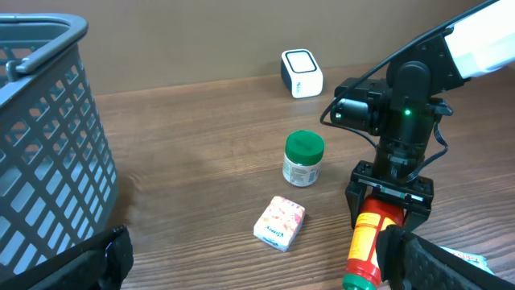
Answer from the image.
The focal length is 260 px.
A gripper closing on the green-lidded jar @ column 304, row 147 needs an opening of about 61 mm.
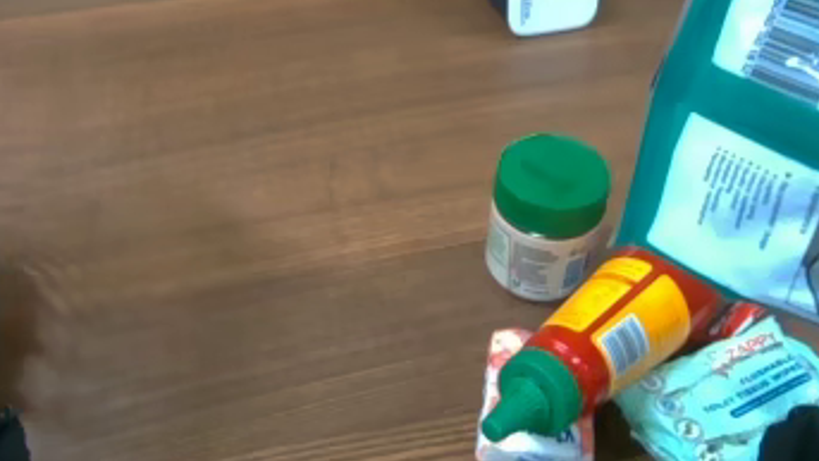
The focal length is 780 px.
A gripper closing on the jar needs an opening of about 61 mm.
